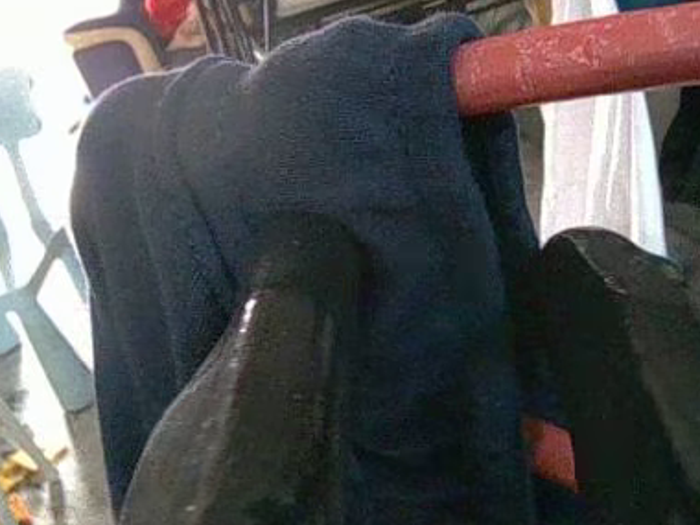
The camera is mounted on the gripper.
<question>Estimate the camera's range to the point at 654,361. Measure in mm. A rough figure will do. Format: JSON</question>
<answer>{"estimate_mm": 67}</answer>
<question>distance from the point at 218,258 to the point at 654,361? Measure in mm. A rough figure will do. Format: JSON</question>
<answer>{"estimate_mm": 65}</answer>
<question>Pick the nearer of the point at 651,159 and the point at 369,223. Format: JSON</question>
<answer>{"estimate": "point at 369,223"}</answer>
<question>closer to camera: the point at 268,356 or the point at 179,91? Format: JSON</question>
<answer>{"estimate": "point at 268,356"}</answer>
